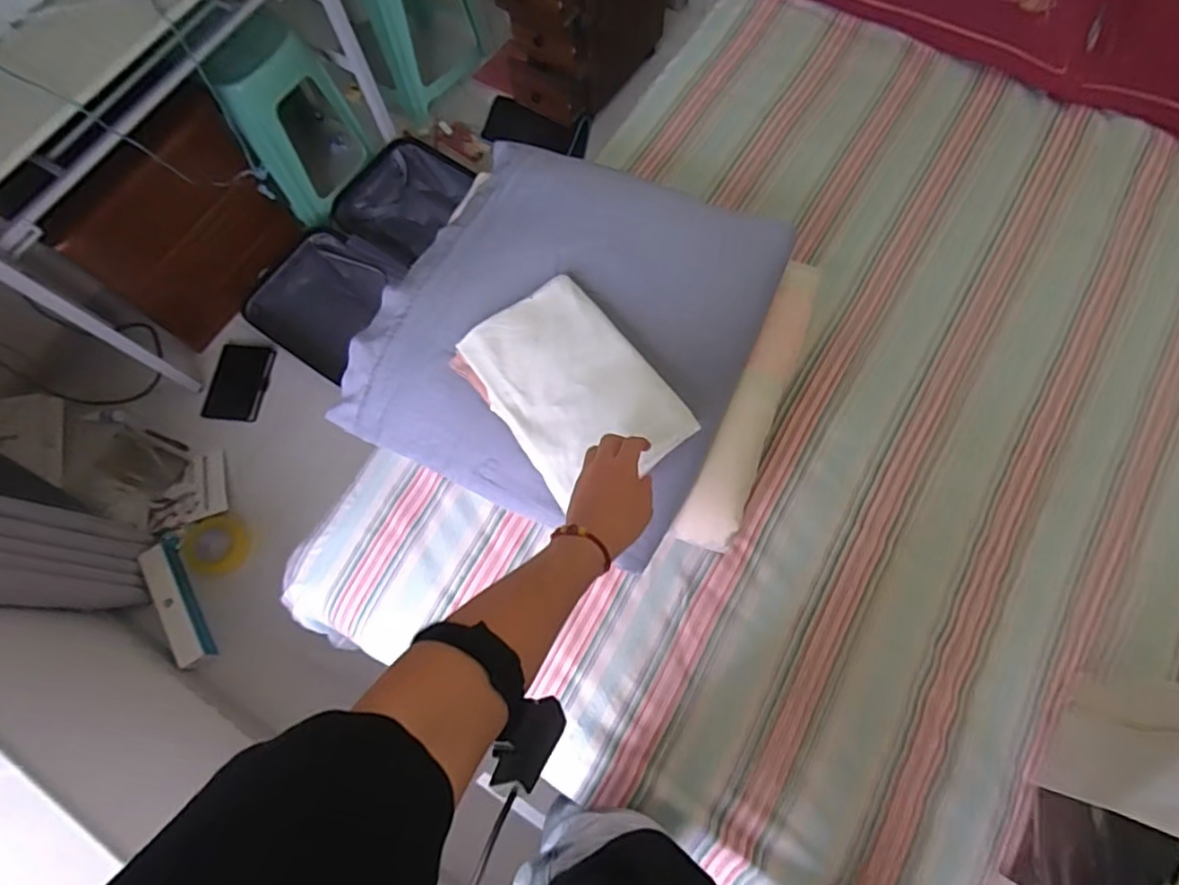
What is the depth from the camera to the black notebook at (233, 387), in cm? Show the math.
Edges: (252, 345), (227, 421)
Physical size parallel to the image plane ~ 22.1 cm
Size in the image = sqrt((252 - 227)**2 + (421 - 345)**2) = 80 px
Focal length ~ 600 px
Distance = focal length * physical size / size in the image = 600 * 22.1 / 80 = 165.8 cm
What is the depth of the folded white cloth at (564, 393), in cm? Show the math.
Edges: (522, 298), (646, 473)
Physical size parallel to the image plane ~ 26.9 cm
Size in the image = sqrt((646 - 522)**2 + (473 - 298)**2) = 214 px
Distance = focal length * physical size / size in the image = 600 * 26.9 / 214 = 75.4 cm
